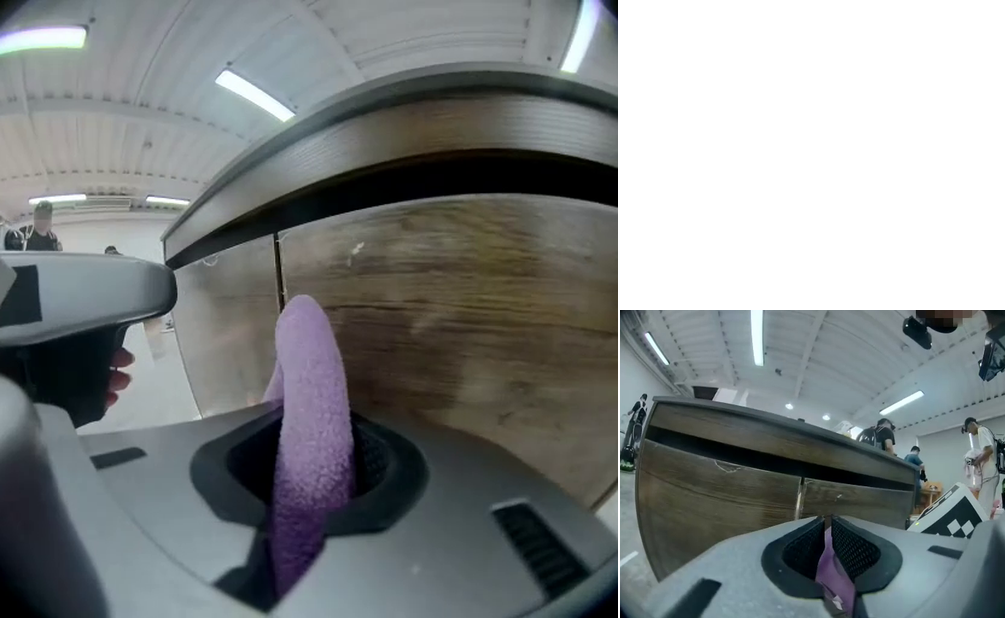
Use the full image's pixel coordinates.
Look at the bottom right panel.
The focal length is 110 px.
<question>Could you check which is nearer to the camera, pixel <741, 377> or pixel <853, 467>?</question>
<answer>pixel <853, 467></answer>
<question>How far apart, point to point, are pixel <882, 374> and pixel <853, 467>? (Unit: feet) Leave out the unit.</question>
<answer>8.8</answer>
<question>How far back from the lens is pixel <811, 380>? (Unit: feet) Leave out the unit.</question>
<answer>7.6</answer>
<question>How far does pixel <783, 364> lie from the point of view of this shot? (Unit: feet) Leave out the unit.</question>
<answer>6.4</answer>
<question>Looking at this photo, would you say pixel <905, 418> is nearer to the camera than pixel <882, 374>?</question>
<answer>no</answer>
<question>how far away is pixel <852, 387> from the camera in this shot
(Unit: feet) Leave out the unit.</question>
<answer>7.4</answer>
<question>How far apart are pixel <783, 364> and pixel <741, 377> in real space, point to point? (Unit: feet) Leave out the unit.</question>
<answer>4.6</answer>
